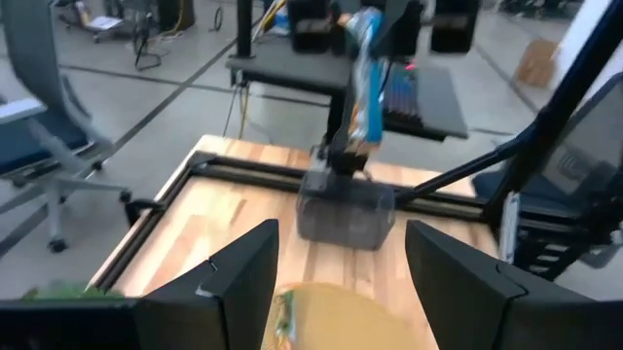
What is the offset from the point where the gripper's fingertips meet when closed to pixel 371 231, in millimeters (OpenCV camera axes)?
(102, 87, 512)

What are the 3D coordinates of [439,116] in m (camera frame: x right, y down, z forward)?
(0.395, -0.195, 0.993)

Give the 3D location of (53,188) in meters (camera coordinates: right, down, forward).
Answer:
(-1.308, 0.051, 1.561)

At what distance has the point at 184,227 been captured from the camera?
64.2 cm

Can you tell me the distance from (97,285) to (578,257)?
1017 millimetres

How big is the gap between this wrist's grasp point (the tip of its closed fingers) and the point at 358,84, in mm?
200

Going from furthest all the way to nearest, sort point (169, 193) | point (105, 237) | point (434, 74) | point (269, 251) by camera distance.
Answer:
point (105, 237)
point (434, 74)
point (169, 193)
point (269, 251)

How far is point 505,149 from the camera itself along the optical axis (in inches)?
24.20

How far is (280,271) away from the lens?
1.918 ft

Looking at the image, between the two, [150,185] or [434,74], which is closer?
[434,74]

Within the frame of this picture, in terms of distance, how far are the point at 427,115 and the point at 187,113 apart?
83.82 inches

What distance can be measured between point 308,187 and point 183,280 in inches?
25.24

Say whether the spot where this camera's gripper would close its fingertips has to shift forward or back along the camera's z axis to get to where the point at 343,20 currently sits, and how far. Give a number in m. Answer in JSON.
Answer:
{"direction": "forward", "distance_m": 0.191}

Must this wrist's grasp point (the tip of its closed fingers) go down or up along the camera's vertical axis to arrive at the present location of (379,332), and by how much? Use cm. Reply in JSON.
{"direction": "down", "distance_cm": 23.5}

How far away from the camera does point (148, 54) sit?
3.376 m

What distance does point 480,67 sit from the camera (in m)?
4.003

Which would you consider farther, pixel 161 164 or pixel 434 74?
pixel 161 164

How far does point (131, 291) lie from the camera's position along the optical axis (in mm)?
525

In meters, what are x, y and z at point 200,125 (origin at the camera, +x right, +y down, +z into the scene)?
(-0.887, -0.404, 2.440)

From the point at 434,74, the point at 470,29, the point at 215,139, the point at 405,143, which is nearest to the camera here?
the point at 470,29

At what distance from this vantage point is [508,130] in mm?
2793

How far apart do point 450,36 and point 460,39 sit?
0.41 inches

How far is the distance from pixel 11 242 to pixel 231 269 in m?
2.056

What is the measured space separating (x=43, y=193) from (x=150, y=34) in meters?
2.670

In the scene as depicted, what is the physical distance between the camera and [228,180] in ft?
2.505

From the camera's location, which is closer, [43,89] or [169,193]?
[169,193]

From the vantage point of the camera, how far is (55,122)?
1394 millimetres
